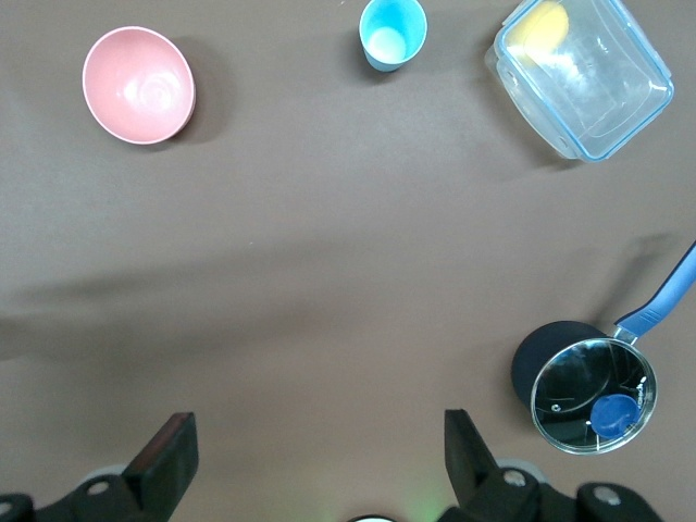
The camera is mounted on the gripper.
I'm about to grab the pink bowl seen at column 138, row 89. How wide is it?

13.1 centimetres

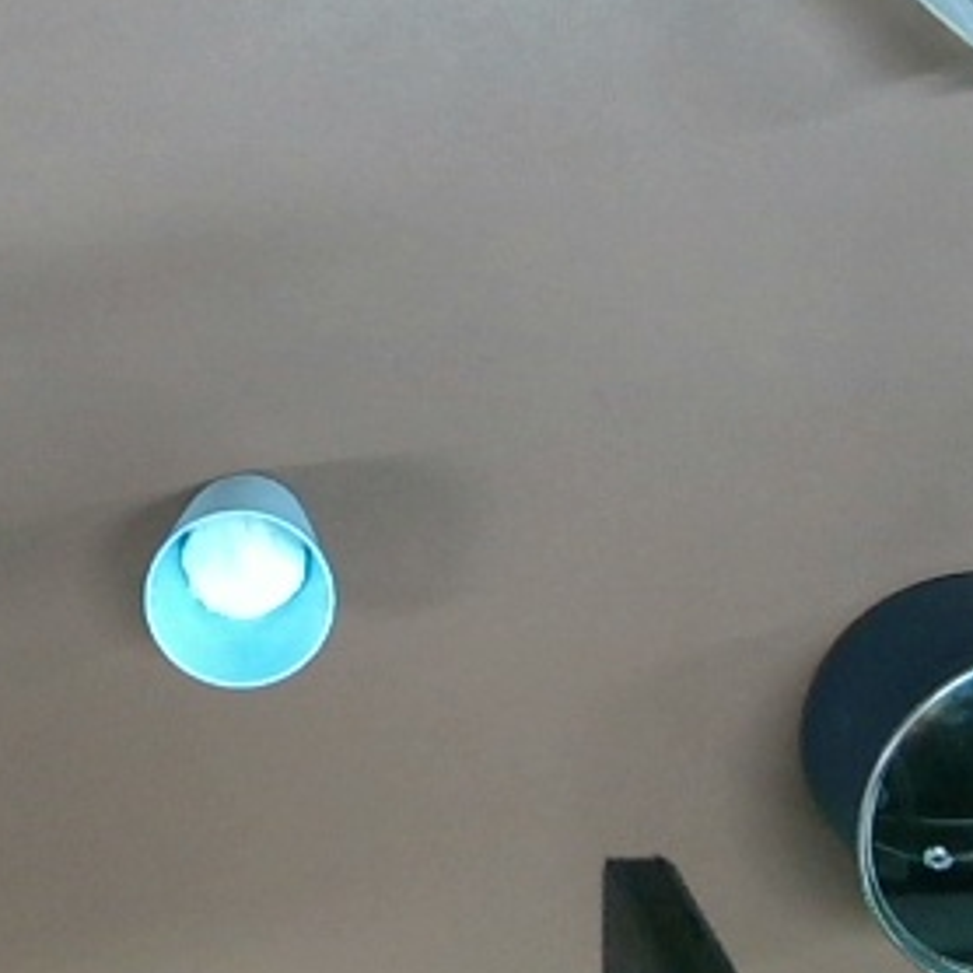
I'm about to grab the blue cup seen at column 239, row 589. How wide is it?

8.0 centimetres

